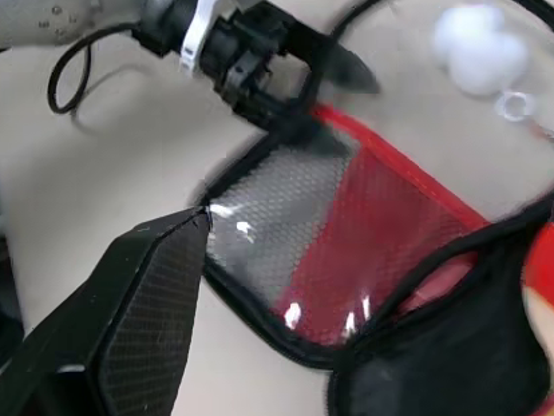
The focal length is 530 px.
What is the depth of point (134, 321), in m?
0.068
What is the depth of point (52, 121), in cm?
38.7
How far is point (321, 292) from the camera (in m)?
0.273
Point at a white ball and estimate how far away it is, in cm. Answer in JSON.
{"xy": [481, 50], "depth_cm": 35.5}
